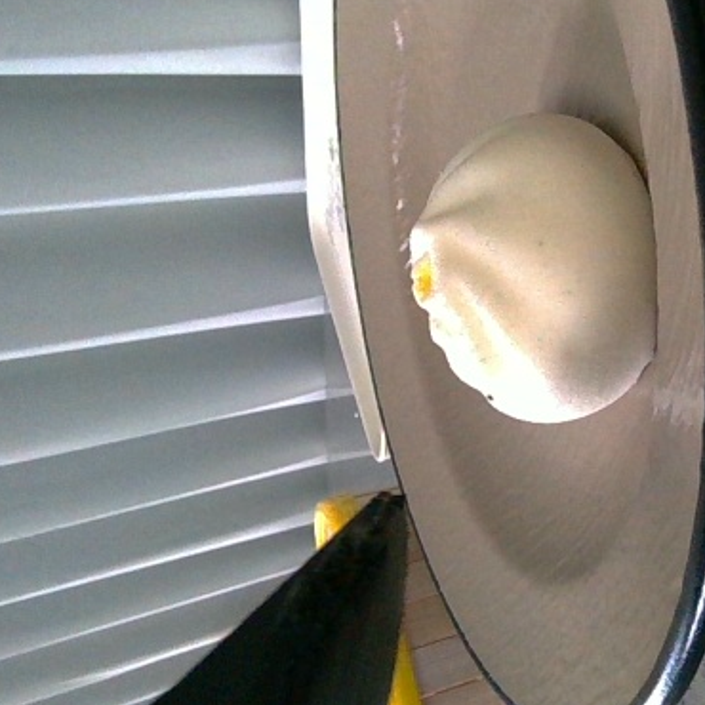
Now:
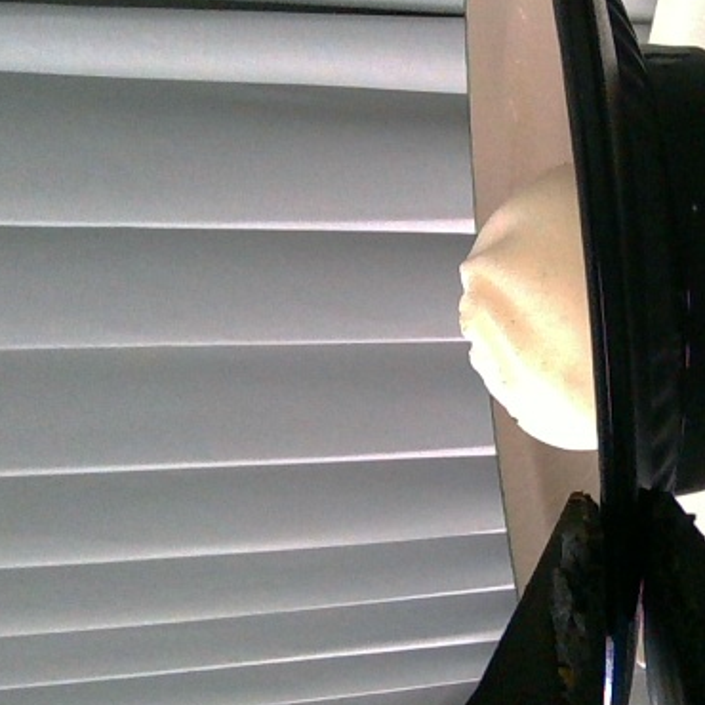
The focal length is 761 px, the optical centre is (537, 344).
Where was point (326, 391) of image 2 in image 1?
[59, 272]
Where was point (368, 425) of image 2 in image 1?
[114, 303]
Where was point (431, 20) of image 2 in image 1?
out of view
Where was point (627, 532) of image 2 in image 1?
on the gripper
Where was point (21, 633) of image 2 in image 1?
out of view
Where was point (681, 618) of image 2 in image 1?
on the gripper
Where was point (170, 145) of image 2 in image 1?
out of view
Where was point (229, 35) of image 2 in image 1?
out of view
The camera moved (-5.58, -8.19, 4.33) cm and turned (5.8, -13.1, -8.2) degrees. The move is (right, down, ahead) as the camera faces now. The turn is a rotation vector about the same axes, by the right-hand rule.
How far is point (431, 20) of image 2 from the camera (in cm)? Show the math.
In image 1: out of view, so can't triangulate
Estimated depth ≈ 43.9 cm
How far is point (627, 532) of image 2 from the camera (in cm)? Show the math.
In image 1: it moves with the camera, so can't triangulate
Estimated depth ≈ 8.8 cm
